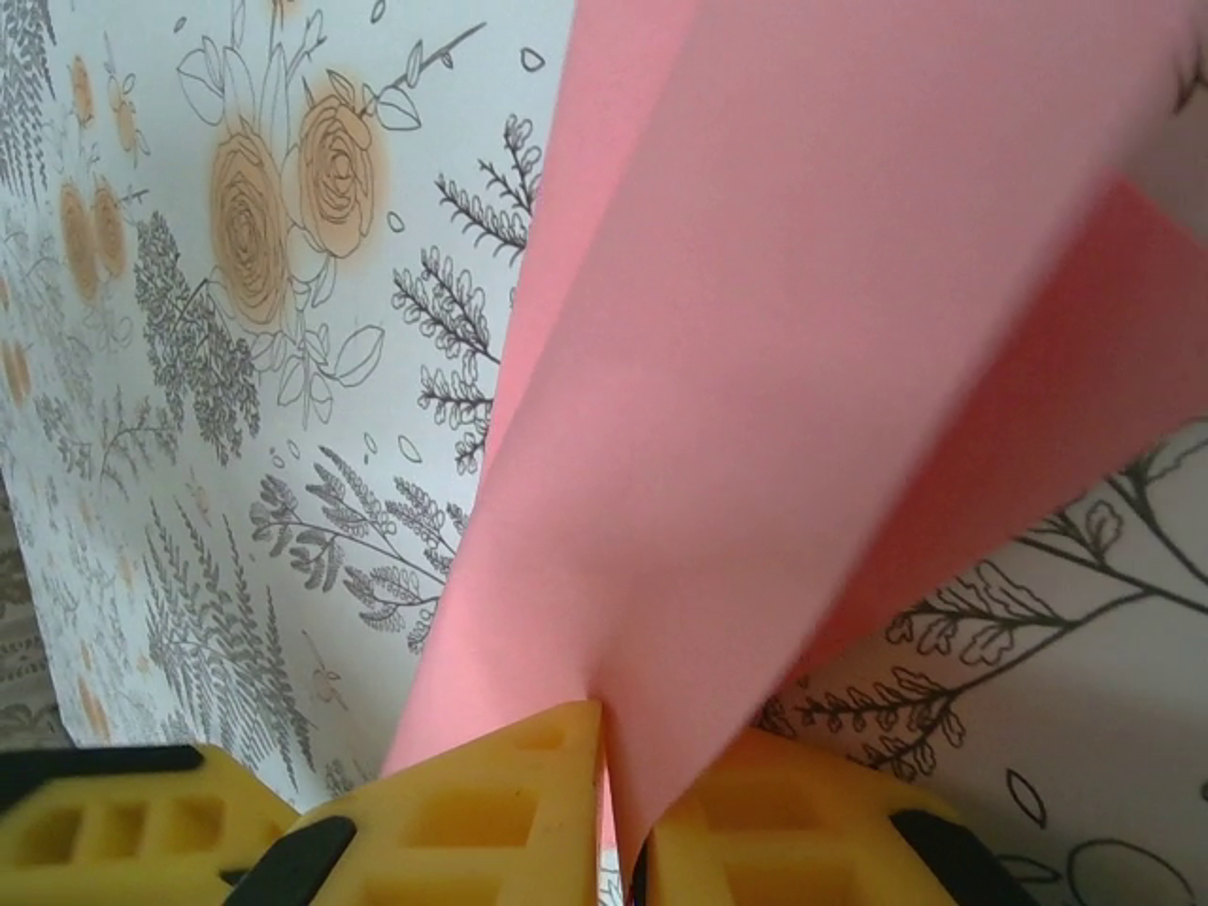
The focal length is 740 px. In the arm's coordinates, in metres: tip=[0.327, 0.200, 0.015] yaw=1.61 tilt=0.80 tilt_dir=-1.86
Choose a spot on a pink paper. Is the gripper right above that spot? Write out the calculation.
Pink paper: pixel (840, 212)
Spot straight below the gripper: (645, 716)
Offset right in the picture ≈ 0.028 m
Offset up in the picture ≈ 0.061 m
Picture right, in the arm's axes = (cos(yaw), sin(yaw)) = (cos(1.61), sin(1.61)) = (-0.039, 0.999)
Picture up, in the arm's axes = (-sin(yaw), cos(yaw)) = (-0.999, -0.039)
Move = offset right × picture right + offset up × picture up = 0.028 × (-0.039, 0.999) + 0.061 × (-0.999, -0.039) = (-0.062, 0.026) m
Goal = tip + move = (0.327, 0.200) + (-0.062, 0.026) = (0.265, 0.226) m
Length of the move = √((-0.062)² + 0.026²) = 0.067 m
Lined up (within 0.02 m)? 0.067 ≥ 0.02, so no
